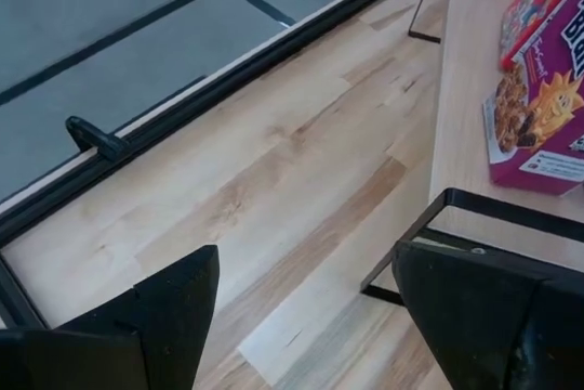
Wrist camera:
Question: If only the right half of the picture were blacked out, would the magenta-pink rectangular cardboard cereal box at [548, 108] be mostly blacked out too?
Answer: yes

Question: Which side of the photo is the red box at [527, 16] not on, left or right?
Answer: left

